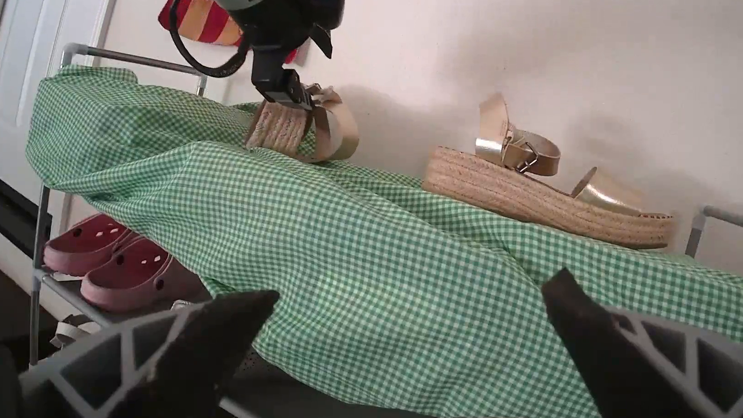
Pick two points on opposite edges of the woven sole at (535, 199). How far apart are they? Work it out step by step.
Actual size ≈ 24.3 cm
Endpoints: (427, 166), (669, 241)
Size in the image = sqrt((669 - 427)^2 + (241 - 166)^2) = 253 px
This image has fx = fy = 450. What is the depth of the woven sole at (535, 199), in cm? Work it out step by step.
Depth = focal length * actual size / size in the image = 450 * 24.3 / 253 = 43.2 cm
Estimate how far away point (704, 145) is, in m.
0.575
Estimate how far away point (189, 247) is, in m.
0.418
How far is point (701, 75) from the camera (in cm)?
57.6
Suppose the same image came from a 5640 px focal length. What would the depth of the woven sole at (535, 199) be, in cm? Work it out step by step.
Depth = focal length * actual size / size in the image = 5640 * 24.3 / 253 = 541.7 cm
